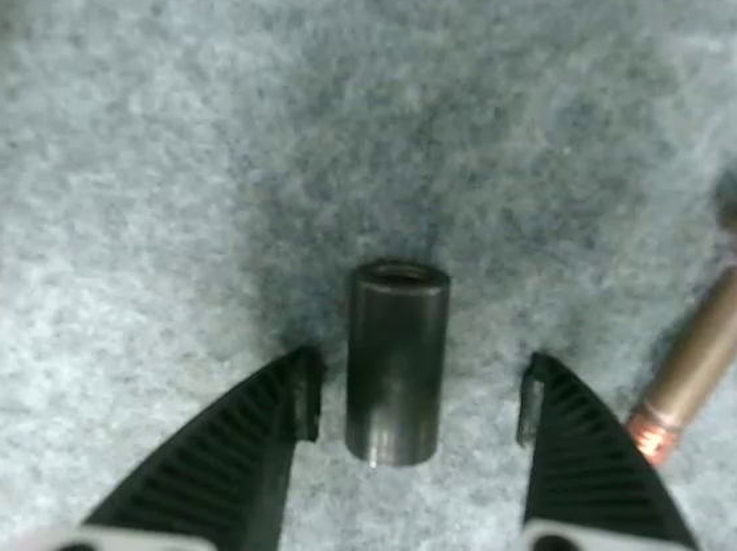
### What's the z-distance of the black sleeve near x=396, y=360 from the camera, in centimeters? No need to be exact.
around 12 centimetres

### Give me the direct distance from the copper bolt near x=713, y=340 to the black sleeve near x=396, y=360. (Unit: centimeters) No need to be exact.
around 6 centimetres

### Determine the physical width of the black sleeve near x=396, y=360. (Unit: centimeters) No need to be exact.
around 2 centimetres

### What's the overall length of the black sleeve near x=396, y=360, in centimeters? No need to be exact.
around 4 centimetres

